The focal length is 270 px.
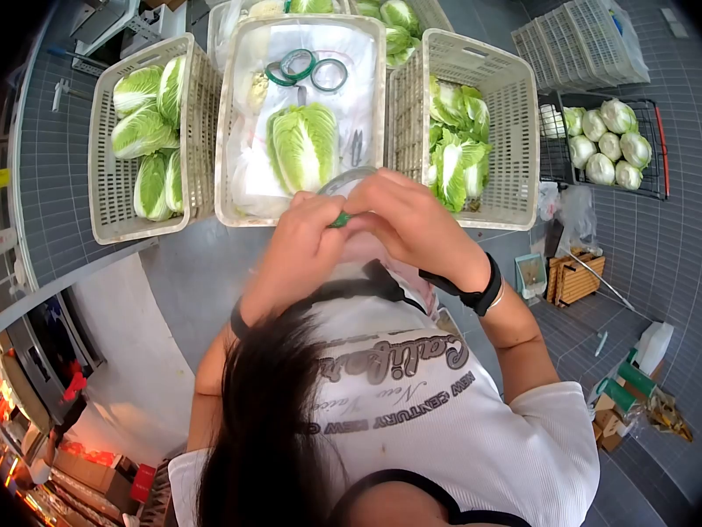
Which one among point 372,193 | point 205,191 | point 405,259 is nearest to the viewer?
point 372,193

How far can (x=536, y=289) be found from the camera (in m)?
1.589

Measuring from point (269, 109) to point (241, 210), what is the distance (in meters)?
0.291

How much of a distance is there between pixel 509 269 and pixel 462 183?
1.020m

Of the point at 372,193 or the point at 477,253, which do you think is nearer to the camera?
the point at 372,193

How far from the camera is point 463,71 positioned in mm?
783

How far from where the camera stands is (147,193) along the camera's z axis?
2.472 feet

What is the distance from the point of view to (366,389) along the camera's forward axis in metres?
0.188

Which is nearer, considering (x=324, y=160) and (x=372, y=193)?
(x=372, y=193)

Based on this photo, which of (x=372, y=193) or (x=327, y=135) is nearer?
(x=372, y=193)

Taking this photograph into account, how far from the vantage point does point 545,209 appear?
150.2 centimetres

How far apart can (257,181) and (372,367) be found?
598 mm

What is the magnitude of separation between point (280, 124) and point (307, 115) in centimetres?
6.4

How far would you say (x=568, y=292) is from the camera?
1479 mm

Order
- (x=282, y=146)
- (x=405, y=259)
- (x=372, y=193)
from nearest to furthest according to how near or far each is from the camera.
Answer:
1. (x=372, y=193)
2. (x=405, y=259)
3. (x=282, y=146)

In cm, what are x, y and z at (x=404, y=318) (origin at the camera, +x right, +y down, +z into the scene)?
(6.7, 7.0, 33.1)

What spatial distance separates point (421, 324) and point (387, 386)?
16.3 centimetres

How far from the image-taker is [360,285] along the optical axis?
38.1 centimetres

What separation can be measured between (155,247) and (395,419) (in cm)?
162.9

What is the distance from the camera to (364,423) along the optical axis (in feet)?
0.556

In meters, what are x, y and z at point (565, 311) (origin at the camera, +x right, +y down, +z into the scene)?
(1.634, 0.359, 1.551)

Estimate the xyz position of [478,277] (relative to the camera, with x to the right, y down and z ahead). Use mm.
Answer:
(128, 14, 252)

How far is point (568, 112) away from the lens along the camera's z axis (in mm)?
753
